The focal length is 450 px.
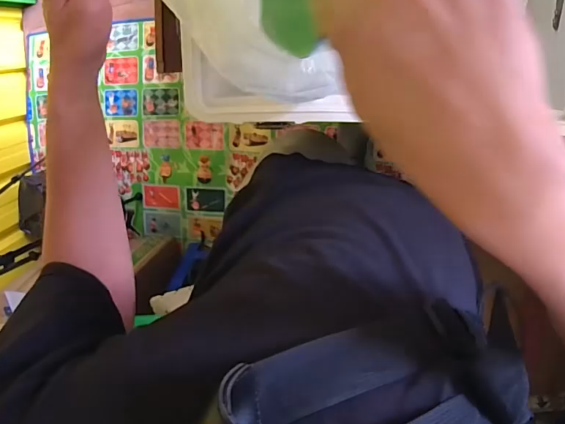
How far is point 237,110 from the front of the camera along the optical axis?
0.52 metres

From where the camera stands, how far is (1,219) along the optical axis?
97.1 cm

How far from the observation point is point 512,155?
0.470 ft

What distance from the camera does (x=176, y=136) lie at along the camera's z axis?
1.34 metres

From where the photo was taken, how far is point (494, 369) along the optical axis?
0.699 ft

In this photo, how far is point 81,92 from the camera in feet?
1.08

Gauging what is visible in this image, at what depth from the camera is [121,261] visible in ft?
1.32
